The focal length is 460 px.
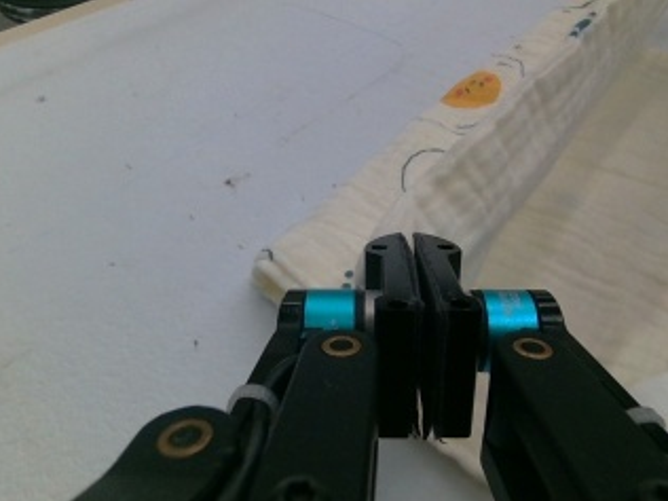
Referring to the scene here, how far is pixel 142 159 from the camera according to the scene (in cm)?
25.0

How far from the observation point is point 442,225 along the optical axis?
0.572 feet

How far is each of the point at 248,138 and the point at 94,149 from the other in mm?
84

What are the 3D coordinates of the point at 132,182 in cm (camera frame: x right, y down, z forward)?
(-10.2, -3.4, 23.9)

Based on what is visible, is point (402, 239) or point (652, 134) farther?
point (652, 134)

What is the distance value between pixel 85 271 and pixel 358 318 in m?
0.16

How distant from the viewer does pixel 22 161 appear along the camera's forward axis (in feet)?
0.84

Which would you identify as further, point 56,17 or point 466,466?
point 56,17

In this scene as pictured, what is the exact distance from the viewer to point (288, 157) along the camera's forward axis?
243 mm

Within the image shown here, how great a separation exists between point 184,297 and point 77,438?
0.06 meters

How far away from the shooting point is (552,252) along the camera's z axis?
19.1cm

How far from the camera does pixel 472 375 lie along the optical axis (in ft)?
0.26

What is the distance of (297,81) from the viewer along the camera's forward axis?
0.958ft

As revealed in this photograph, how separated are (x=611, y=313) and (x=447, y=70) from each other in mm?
187

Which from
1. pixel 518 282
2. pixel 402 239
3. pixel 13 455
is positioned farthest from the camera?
pixel 518 282

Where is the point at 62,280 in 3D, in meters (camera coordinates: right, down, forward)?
(-0.114, 0.013, 0.200)

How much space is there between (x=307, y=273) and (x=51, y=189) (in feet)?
0.50

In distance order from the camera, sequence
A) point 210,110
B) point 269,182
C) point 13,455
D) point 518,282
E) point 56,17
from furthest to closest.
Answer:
point 56,17 > point 210,110 > point 269,182 > point 518,282 > point 13,455

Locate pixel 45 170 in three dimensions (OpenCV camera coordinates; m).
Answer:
(-0.151, -0.042, 0.250)

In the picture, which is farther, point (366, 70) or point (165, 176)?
point (366, 70)

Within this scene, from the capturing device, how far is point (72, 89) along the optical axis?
11.85 inches

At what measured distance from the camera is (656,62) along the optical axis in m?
0.28

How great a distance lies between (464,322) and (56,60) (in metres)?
0.36
